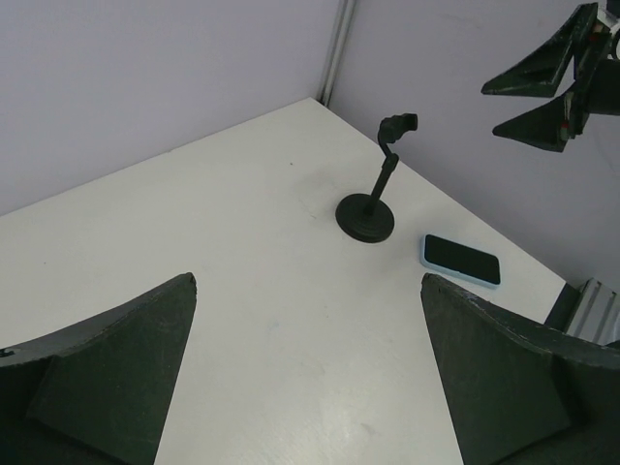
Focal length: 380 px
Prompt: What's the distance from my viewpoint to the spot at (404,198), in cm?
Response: 77.8 cm

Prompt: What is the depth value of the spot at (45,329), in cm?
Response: 47.6 cm

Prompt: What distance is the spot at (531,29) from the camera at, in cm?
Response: 62.6 cm

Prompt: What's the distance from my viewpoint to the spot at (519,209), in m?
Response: 0.779 m

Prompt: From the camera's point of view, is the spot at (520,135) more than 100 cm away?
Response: No

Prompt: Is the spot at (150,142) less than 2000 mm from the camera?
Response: Yes

